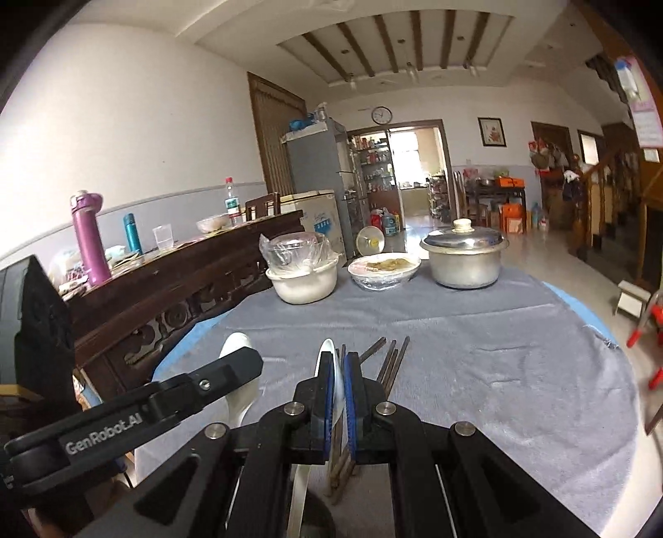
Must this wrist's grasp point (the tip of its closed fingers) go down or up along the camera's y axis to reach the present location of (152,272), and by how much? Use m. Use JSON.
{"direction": "up", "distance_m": 0.079}

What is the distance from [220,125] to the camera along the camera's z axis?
1.755 m

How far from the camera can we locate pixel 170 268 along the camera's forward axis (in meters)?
0.484

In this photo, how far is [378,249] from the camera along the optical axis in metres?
2.724

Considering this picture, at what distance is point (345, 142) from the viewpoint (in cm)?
317.4

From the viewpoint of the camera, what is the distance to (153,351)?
0.442 meters

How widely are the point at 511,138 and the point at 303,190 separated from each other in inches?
152.13

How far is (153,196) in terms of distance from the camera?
125.2 centimetres

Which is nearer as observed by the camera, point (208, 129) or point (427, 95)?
point (208, 129)

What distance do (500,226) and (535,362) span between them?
4291 millimetres

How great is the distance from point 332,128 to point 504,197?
9.722 feet

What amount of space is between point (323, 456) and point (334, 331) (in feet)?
1.286

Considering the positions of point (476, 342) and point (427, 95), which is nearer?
point (476, 342)

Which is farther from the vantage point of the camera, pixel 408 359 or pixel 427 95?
pixel 427 95

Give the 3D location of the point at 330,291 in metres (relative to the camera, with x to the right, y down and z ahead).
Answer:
(-0.012, 0.000, 0.619)

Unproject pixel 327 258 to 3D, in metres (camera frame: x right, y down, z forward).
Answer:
(-0.020, -0.079, 0.588)

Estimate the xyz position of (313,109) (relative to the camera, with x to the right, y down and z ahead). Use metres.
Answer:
(-0.391, -3.125, 3.525)

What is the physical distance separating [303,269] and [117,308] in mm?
410

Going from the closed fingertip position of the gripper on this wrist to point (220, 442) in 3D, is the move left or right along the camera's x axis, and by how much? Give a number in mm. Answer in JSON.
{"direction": "left", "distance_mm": 35}

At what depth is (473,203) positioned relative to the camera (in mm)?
3650

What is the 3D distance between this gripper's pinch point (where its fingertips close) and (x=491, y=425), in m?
0.206

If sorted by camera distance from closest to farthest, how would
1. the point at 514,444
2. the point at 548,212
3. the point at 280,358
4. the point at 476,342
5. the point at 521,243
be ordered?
1. the point at 514,444
2. the point at 476,342
3. the point at 280,358
4. the point at 521,243
5. the point at 548,212

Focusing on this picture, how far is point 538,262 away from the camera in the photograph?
6.672 feet

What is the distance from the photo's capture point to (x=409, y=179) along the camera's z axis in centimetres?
443.0

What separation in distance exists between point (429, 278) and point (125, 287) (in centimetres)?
68.3

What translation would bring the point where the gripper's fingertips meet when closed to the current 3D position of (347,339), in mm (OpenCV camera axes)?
(18, 44, 294)

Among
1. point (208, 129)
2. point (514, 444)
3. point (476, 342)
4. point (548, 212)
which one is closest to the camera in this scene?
point (514, 444)
